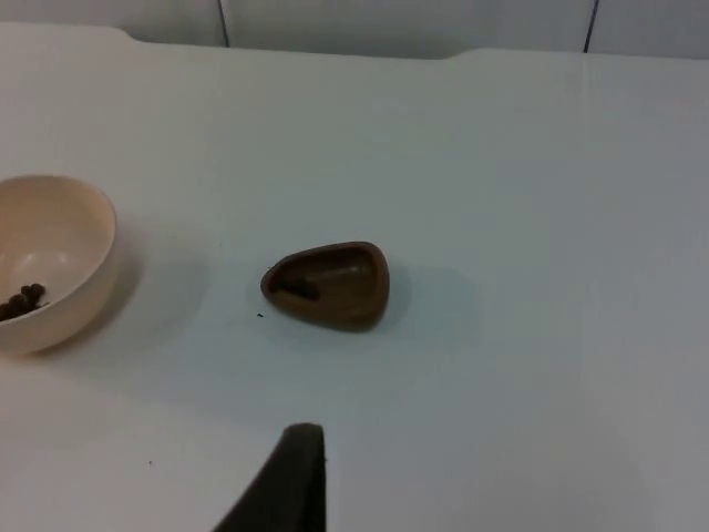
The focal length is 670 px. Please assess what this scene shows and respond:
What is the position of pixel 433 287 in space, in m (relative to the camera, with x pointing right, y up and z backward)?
(0.061, -0.002, -0.510)

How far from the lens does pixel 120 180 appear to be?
2.010 ft

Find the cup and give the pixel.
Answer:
(329, 286)

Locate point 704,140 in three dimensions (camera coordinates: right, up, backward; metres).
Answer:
(0.313, 0.130, -0.609)

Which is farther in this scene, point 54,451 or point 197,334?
point 197,334

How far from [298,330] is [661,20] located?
19.11 inches

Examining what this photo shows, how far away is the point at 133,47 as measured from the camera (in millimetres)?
769

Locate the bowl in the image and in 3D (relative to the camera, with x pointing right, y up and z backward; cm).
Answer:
[73, 238], at (-22.2, 3.7, -53.9)

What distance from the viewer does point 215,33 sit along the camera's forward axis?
77.7 cm

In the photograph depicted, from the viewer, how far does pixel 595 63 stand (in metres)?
0.70

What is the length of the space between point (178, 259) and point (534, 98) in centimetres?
37.7

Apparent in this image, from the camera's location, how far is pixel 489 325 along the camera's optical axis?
48.4 centimetres

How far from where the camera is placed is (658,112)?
63.9 cm

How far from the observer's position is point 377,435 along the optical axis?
0.43 metres

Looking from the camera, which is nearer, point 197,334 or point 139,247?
point 197,334

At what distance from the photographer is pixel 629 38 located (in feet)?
2.26

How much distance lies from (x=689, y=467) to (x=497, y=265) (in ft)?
0.63

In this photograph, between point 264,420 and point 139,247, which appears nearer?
point 264,420

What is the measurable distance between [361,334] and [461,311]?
0.07 m
